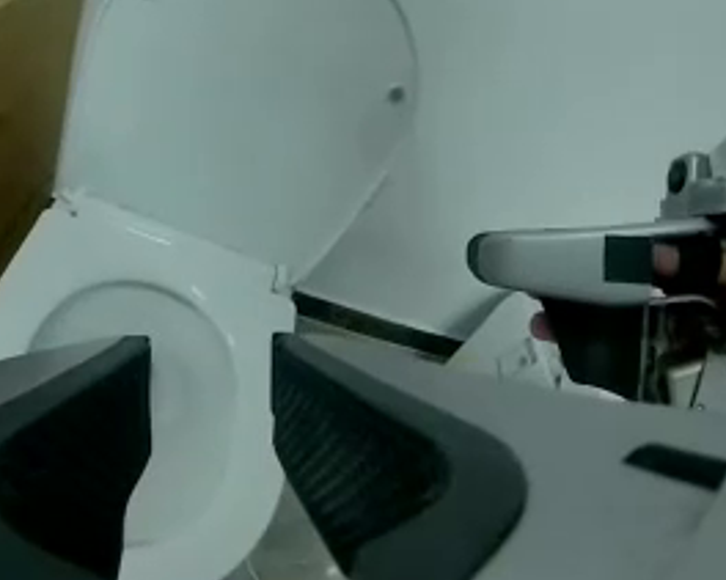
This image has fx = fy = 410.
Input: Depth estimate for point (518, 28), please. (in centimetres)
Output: 60.1 cm
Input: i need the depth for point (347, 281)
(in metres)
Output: 1.057 m
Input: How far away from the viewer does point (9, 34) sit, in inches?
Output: 11.0 in
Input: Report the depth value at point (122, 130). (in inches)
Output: 15.2 in
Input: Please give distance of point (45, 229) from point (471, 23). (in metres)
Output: 0.687 m
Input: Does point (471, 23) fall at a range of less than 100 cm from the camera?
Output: yes
